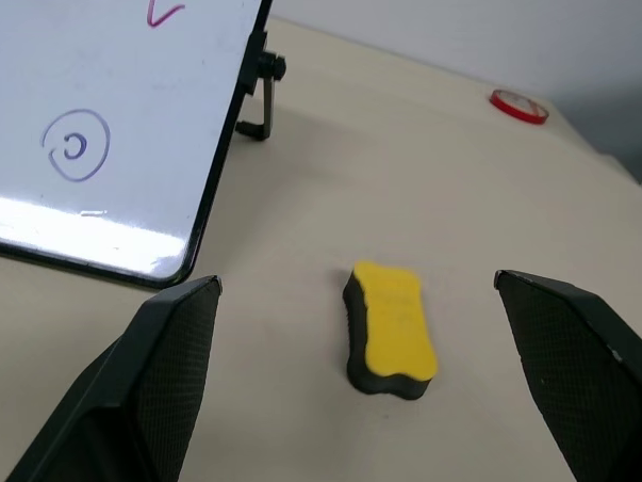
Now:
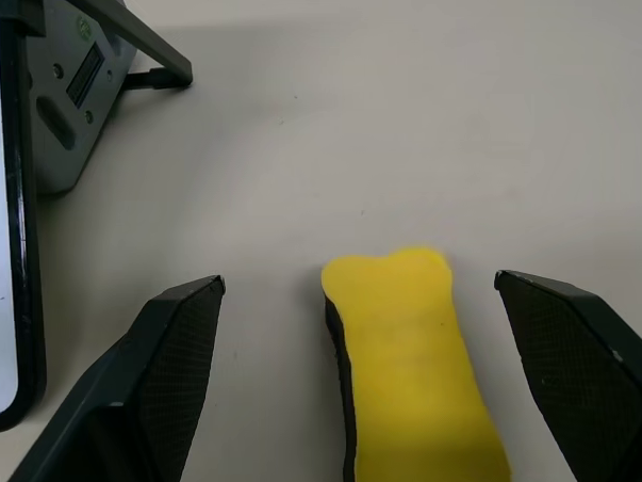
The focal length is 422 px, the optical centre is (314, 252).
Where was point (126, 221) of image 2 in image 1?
[223, 205]
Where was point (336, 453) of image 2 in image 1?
[343, 360]
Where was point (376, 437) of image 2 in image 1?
[378, 341]
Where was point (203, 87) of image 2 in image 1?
[274, 145]
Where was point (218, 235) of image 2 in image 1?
[282, 232]
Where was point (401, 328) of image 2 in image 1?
[394, 300]
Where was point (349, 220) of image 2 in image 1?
[360, 249]
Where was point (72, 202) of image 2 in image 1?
hidden
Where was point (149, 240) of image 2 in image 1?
[239, 221]
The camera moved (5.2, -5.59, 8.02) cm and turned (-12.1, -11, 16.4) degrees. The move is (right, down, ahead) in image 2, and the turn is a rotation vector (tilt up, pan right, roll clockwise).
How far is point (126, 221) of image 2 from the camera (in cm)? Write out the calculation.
Match in image 1: (223, 205)
Lens distortion: small
With the camera's turn undone = (223, 205) rotated by (12.1, 11, -16.4) degrees = (280, 132)
Disparity in x = 280 - 126 = 154 px
Pixels from centre = 280 - 314 = -34 px
Depth = (focal length * move right - pixels from centre * move ahead) / disparity = (422 * 5.2 - (-34) * 8.02) / 154 = (2194.4 - (-272.68)) / 154 = 2467.08 / 154 = 16.0 cm
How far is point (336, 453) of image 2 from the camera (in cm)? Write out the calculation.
Match in image 1: (343, 360)
Lens distortion: small
With the camera's turn undone = (343, 360) rotated by (12.1, 11, -16.4) degrees = (441, 248)
Disparity in y = 248 - 453 = -205 px
Pixels from centre = 248 - 252 = -4 px
Depth = (focal length * move down - pixels from centre * move ahead) / disparity = (422 * (-5.59) - (-4) * 8.02) / (-205) = (-2358.98 - (-32.08)) / (-205) = -2326.9 / (-205) = 11.4 cm
